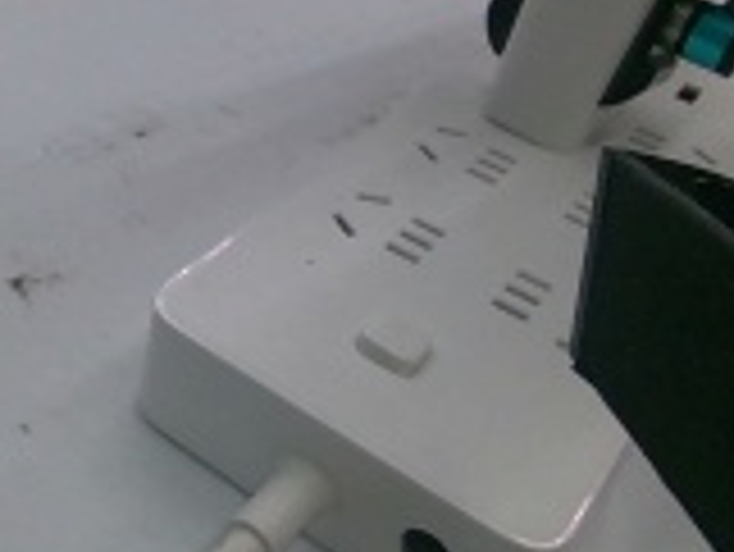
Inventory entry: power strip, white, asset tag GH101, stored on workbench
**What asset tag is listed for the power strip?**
GH101

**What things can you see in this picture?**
White power strip, white cable, plugged-in white object, dark gripper part

**Looking at this photo, would you say the small square button near (x=389, y=344) is nearer to the camera than the point at (x=512, y=88)?**
Yep

**Guess how far the point at (x=408, y=536) is from the lens. Use mm.**
179 mm

**What depth would a depth sensor at the camera report for the point at (x=70, y=111)? Use mm.**
287 mm

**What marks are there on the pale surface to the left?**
Small dark specks and smudges

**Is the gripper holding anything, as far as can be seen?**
Nothing visible in its grip

